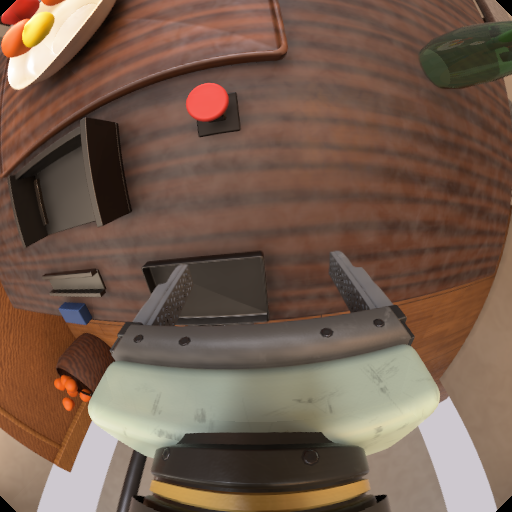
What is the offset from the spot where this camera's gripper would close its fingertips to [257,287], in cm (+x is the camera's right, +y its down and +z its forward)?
(0.0, 5.2, 25.0)

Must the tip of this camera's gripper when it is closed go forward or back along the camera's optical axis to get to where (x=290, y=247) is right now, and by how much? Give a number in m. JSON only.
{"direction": "forward", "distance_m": 0.218}

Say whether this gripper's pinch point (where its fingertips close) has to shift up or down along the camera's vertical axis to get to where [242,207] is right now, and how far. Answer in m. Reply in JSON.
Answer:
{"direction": "up", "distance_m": 0.093}

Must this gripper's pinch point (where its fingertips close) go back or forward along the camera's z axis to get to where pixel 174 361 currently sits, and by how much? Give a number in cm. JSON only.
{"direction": "back", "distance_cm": 10.3}

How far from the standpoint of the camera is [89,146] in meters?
0.218

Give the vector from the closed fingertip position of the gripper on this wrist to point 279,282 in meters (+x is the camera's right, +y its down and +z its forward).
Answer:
(0.044, 0.042, 0.248)

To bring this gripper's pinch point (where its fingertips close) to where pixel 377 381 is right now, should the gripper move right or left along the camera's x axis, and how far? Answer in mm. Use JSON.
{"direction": "right", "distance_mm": 31}

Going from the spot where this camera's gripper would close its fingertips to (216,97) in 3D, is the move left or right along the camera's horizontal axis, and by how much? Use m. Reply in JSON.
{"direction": "left", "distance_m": 0.052}

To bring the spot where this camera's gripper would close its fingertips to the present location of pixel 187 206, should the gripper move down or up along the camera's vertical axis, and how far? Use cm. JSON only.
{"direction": "up", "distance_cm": 9.7}

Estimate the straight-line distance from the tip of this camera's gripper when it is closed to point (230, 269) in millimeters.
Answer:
240

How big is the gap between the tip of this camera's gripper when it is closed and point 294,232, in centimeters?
22.2

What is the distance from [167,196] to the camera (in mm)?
343

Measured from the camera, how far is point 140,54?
8.43 inches

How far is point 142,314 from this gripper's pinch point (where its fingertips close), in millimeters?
92

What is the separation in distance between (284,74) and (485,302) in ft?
10.351

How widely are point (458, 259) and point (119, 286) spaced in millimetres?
877

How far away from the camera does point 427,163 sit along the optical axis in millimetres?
301

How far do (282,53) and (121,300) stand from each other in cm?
60.8

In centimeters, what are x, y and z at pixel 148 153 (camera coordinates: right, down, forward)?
(-19.0, -18.1, 31.0)

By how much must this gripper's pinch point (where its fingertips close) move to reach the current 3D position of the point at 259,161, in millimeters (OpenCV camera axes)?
(3, -164, 156)
